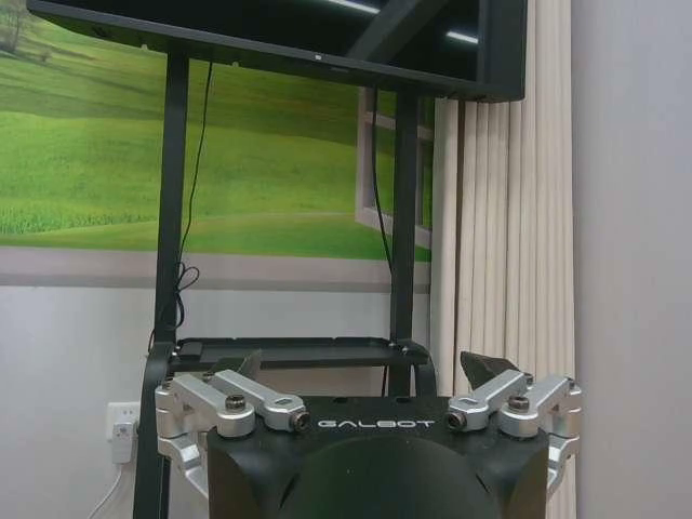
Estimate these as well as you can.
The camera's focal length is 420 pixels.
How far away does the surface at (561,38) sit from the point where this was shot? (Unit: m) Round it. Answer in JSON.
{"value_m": 1.09}
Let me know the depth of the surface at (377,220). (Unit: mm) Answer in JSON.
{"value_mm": 1117}
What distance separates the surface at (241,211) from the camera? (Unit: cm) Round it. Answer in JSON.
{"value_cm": 103}
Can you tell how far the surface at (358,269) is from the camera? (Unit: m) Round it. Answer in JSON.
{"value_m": 1.10}
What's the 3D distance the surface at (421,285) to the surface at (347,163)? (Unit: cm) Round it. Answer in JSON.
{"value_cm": 38}
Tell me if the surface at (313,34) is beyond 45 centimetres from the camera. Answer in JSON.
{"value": true}
